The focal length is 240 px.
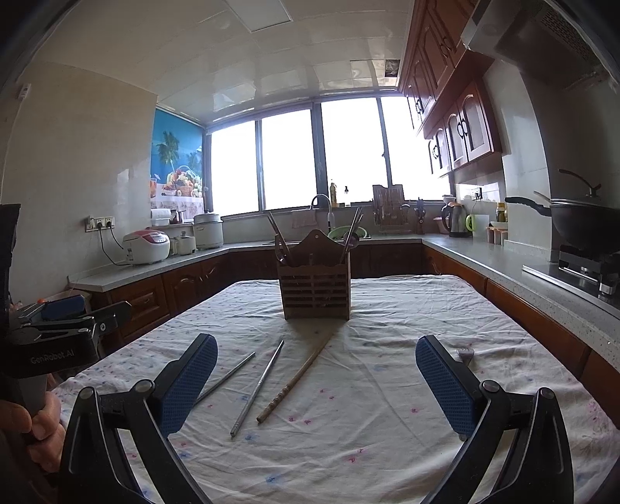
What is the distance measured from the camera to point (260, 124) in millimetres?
2299

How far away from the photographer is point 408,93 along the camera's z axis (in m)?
1.666

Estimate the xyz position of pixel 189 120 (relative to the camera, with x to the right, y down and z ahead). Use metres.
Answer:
(-1.419, -1.642, 2.053)

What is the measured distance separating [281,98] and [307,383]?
2.683 metres

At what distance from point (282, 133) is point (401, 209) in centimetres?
151.2

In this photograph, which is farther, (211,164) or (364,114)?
(211,164)

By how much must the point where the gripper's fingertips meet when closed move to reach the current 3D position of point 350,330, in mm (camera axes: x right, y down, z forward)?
(67, 84, 308)

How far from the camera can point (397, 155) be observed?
209.2cm

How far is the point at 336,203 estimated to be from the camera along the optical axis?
2109mm

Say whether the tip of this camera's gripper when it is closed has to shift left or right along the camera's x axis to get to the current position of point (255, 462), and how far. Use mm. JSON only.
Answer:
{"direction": "left", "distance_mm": 56}

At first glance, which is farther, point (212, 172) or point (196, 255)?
point (212, 172)

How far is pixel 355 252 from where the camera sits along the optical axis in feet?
5.261

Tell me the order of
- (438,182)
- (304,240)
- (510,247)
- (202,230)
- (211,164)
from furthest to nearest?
(211,164)
(438,182)
(202,230)
(510,247)
(304,240)

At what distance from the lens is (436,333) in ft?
1.221

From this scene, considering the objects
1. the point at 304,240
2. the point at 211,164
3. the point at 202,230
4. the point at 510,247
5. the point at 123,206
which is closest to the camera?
the point at 304,240

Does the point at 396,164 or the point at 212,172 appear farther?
the point at 212,172

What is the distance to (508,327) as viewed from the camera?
12.86 inches

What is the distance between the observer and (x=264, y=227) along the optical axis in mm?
2325

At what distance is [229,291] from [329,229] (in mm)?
1393

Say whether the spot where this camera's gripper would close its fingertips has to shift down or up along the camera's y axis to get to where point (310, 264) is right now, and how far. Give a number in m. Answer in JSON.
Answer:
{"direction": "up", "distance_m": 0.039}

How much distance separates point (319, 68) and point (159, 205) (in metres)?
1.877

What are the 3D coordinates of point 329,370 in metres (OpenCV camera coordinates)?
(0.021, 0.147, 0.314)

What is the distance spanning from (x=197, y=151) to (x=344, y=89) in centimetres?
177.1

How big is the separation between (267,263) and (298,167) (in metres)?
1.172

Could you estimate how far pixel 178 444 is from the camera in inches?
6.53

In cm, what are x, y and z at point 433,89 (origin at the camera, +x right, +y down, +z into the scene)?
(75.0, -112.3, 106.6)

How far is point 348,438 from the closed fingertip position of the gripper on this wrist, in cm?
15.0
